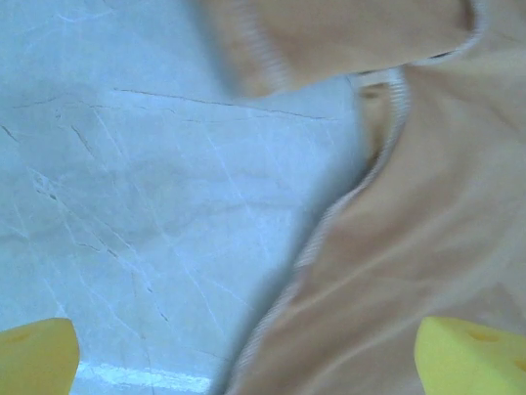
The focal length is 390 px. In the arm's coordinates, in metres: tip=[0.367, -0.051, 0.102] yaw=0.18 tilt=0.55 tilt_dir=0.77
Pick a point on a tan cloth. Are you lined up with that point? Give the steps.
Tan cloth: pixel (449, 230)
Going straight down, the gripper lands at: (158, 248)
Gap right in the picture ≈ 0.183 m
Gap up in the picture ≈ -0.014 m, after correcting for the viewing angle (in raw pixels, the point is above the landing spot)
Picture right, in the arm's axes = (cos(yaw), sin(yaw)) = (cos(0.18), sin(0.18)) = (0.984, 0.179)
Picture up, in the arm's axes = (-sin(yaw), cos(yaw)) = (-0.179, 0.984)
Move = gap right · picture right + gap up · picture up = 0.183 · (0.984, 0.179) + (-0.014) · (-0.179, 0.984) = (0.183, 0.019) m
Target = tip + move = (0.367, -0.051) + (0.183, 0.019) = (0.550, -0.032) m
Length of the move = √(0.183² + 0.019²) = 0.184 m
Lined up (within 0.02 m)? 0.184 ≥ 0.02, so no
